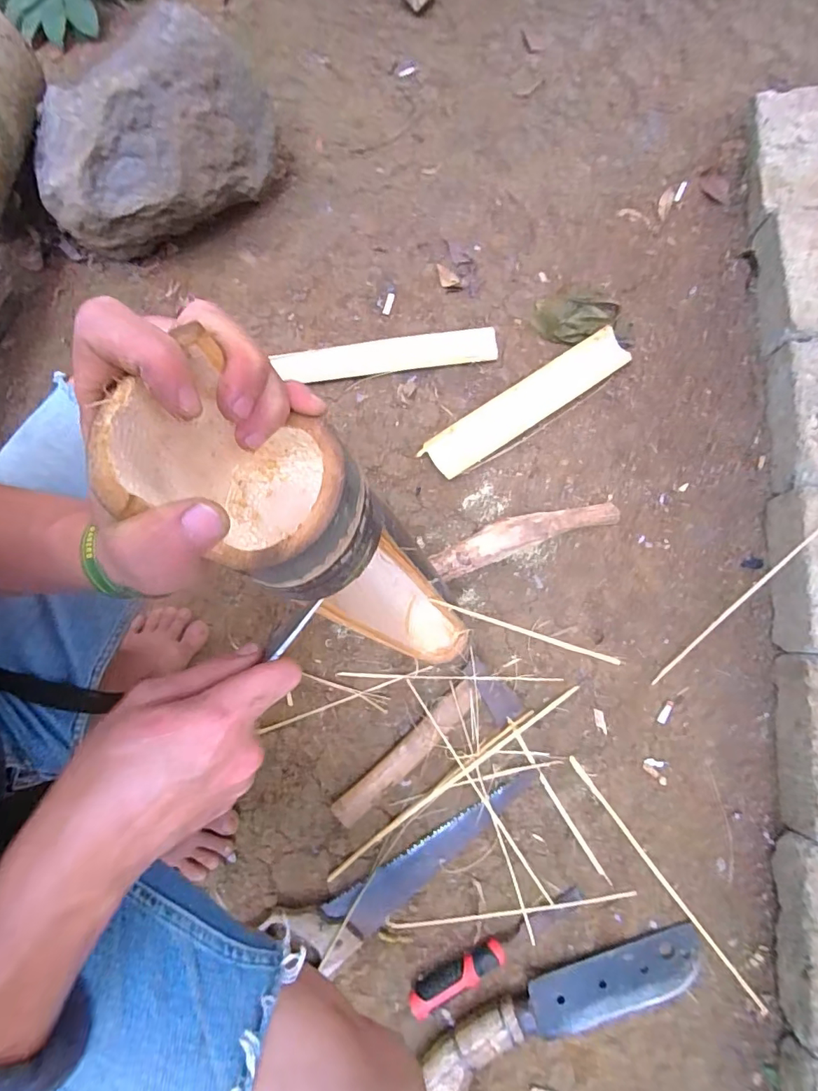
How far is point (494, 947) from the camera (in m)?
0.568
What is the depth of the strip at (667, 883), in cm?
60.0
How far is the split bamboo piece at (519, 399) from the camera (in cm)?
72.6
